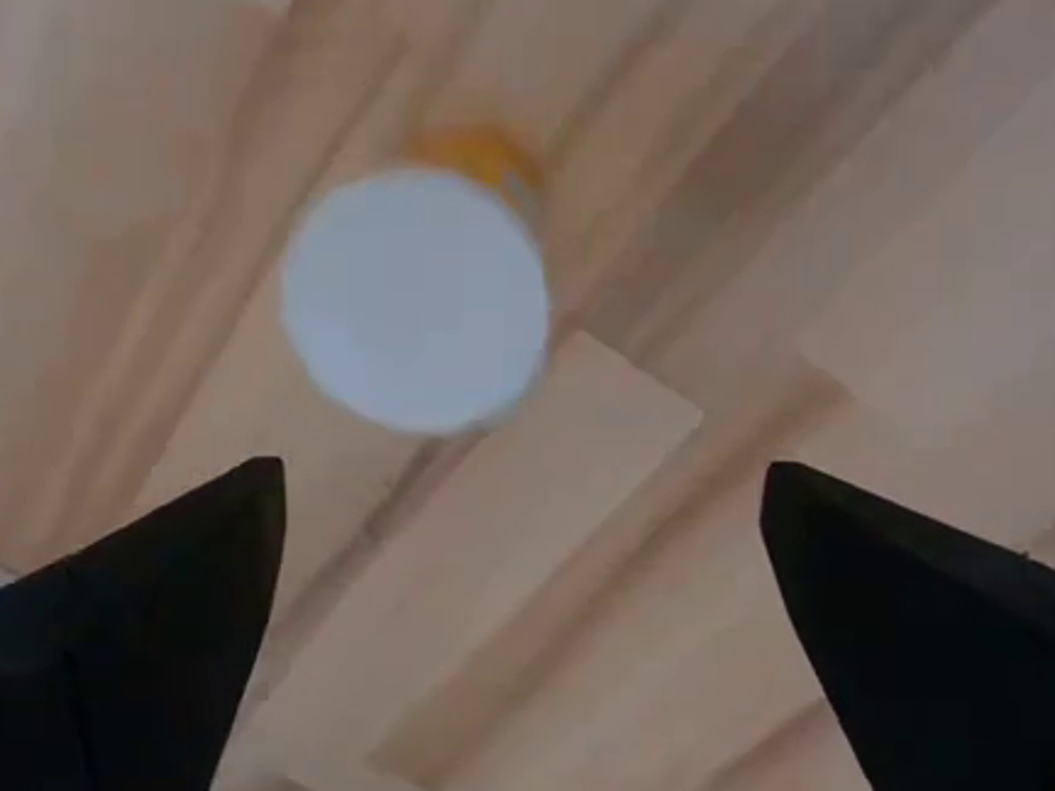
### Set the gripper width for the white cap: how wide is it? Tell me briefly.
Around 4.1 cm, I'd say.

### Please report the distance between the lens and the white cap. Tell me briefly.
Close to 12.4 cm.

